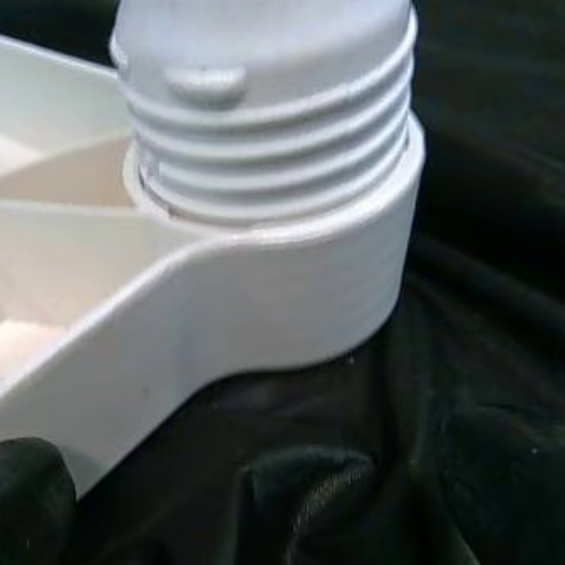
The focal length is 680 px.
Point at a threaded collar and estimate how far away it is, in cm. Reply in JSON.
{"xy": [269, 119], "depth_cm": 9.3}
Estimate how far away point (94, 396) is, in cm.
10.6
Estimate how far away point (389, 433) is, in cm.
12.2
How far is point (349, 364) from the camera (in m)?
0.137
